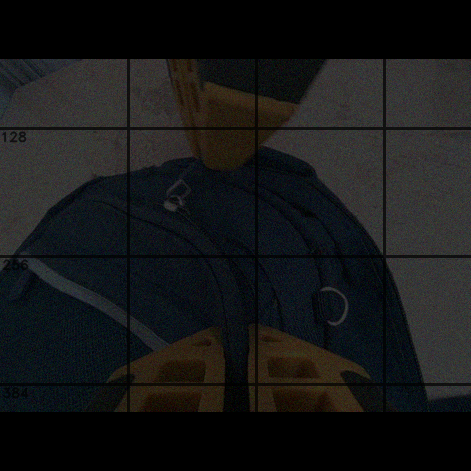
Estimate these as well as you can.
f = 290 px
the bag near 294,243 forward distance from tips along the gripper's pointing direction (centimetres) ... 5.2
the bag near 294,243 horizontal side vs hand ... right
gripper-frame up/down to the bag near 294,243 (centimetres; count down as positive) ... -0.8
